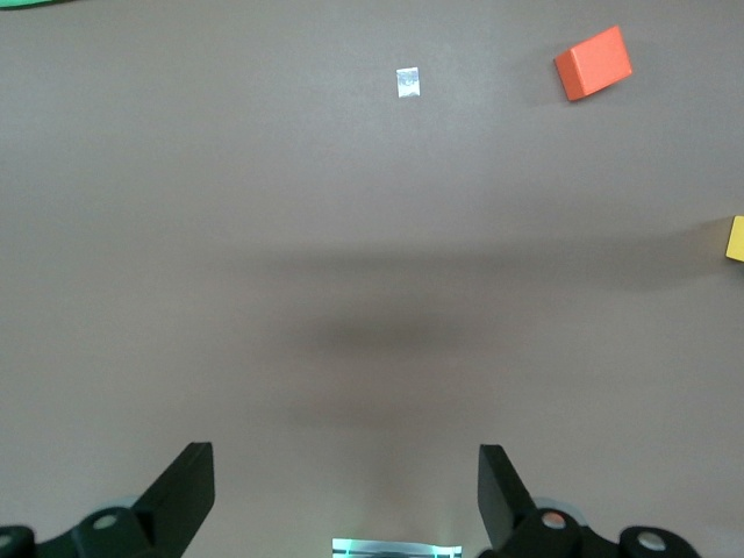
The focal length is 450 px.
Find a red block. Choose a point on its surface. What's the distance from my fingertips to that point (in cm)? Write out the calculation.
Where the fingertips would meet: at (347, 454), depth ≈ 16.4 cm
Red block: at (598, 63), depth ≈ 44.6 cm
Forward = object depth - fingertip depth = 44.6 - 16.4 = 28.2 cm
Right of the fingertips ≈ 23.2 cm
Down from the fingertips ≈ -28.3 cm
Total distance = √(forward² + right² + down²) = √(28.2² + 23.2² + (-28.3)²) = 46.2 cm
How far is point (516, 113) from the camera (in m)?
0.50
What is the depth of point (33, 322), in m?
0.61
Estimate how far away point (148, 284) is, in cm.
58.7
